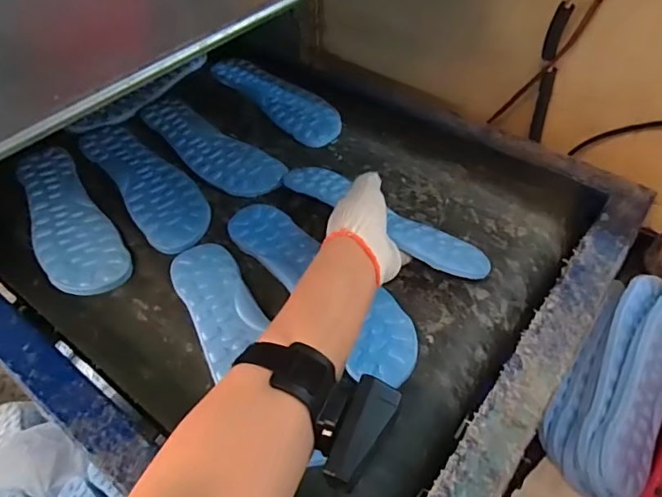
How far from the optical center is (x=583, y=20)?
54.4cm

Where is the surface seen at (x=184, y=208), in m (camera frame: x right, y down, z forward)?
(-0.171, -0.046, 0.589)

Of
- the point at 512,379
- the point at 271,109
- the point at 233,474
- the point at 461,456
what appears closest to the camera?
the point at 233,474

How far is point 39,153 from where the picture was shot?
0.667m

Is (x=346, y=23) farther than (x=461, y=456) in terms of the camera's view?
Yes

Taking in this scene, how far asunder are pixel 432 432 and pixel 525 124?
42.3cm

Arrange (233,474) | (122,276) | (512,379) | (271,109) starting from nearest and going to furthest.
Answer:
(233,474), (512,379), (122,276), (271,109)

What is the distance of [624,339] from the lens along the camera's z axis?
1.618ft

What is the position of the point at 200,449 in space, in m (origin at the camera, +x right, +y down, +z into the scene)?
(-0.070, 0.108, 0.271)

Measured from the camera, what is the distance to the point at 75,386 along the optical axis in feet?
1.439

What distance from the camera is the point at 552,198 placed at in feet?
1.968

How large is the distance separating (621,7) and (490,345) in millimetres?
370

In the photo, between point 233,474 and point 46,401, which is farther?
point 46,401

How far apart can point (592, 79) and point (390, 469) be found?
0.479m

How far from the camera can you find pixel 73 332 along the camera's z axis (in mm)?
494

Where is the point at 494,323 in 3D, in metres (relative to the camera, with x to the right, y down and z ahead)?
(0.160, 0.073, 0.495)

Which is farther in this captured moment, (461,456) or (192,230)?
(192,230)

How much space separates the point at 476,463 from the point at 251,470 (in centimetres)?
20.3

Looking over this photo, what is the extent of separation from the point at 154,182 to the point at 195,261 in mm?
151

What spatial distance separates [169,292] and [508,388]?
1.109 feet

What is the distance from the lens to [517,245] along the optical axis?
1.817 feet

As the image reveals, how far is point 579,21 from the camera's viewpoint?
547 mm

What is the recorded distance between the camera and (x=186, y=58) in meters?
0.252
